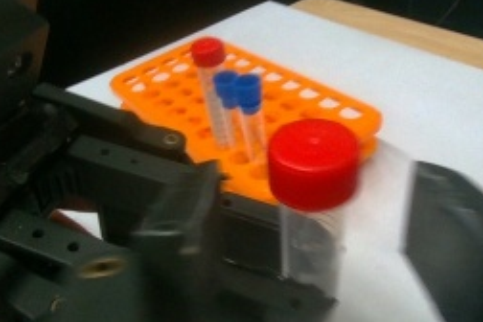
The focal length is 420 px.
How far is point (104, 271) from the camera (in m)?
0.081
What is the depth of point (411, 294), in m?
0.252
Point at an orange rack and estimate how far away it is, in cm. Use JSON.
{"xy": [156, 89], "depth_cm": 38.6}
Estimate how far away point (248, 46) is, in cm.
53.2
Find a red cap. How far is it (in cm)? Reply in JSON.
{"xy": [315, 144], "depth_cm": 7.2}
